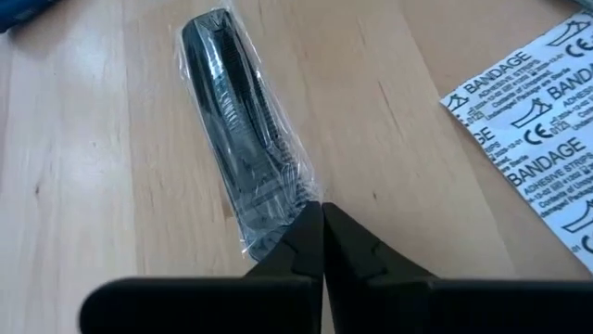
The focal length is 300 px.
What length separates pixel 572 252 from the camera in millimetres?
87

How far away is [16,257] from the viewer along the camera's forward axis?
15.6 cm

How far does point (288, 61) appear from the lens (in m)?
0.133

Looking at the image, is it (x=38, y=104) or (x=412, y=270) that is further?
(x=38, y=104)

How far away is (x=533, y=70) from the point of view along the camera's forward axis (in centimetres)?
10.1

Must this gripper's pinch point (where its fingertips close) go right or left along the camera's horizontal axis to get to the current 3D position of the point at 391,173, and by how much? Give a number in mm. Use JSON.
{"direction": "right", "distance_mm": 24}

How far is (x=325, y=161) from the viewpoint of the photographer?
4.58 inches

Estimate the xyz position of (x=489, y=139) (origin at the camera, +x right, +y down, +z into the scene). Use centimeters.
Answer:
(6.5, -0.8, 10.0)

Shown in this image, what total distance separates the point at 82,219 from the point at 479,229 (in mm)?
173

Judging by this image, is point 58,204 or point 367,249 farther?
point 58,204

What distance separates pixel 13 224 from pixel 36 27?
13.3 cm

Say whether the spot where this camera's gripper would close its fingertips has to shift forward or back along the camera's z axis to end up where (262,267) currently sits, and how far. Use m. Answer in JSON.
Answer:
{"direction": "back", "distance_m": 0.047}

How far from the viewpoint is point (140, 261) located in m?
0.132

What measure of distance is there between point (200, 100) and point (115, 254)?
3.18 inches

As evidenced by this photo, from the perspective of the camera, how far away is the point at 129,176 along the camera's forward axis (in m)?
0.145

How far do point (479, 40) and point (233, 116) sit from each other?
0.330 feet

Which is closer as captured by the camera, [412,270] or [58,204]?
[412,270]

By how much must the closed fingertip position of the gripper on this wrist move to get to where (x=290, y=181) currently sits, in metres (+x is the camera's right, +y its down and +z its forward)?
(-0.012, -0.012, 0.009)

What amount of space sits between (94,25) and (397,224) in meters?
0.206

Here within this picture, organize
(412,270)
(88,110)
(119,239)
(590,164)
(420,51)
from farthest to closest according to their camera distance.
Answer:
(88,110) → (119,239) → (420,51) → (590,164) → (412,270)

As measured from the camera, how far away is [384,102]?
0.377 feet

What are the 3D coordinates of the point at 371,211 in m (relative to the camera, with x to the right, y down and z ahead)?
(0.027, 0.017, 0.107)

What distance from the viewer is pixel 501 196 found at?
0.314 feet

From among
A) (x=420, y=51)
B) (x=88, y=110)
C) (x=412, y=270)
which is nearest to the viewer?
(x=412, y=270)

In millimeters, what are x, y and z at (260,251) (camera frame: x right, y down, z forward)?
(-13, 33, 115)

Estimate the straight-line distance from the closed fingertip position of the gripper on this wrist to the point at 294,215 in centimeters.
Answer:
1.2
